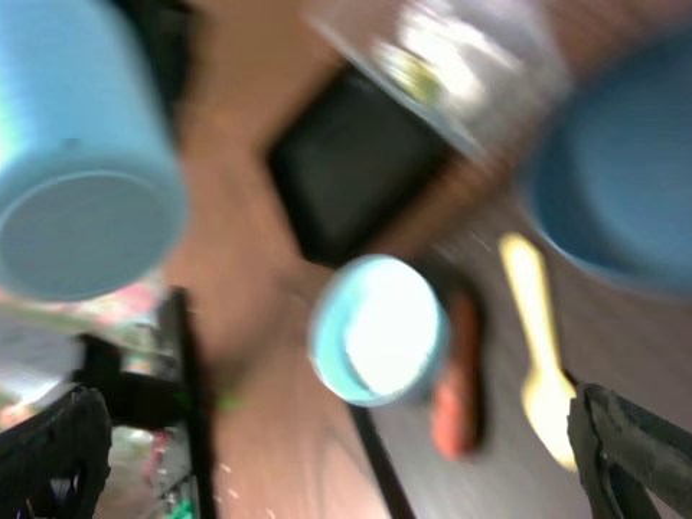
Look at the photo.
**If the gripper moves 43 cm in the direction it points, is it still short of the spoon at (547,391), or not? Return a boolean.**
False

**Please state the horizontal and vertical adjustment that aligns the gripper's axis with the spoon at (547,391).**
14.5 cm right / 14.1 cm down

